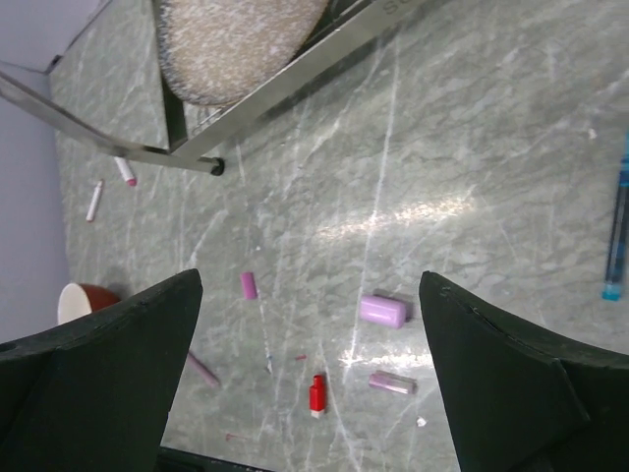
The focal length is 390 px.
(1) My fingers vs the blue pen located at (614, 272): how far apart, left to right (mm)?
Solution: 199 mm to the right, more or less.
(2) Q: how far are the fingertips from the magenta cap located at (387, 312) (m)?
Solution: The fingertips are 0.202 m from the magenta cap located at (387, 312).
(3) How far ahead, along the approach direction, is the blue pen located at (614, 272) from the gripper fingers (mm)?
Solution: I'd say 63 mm.
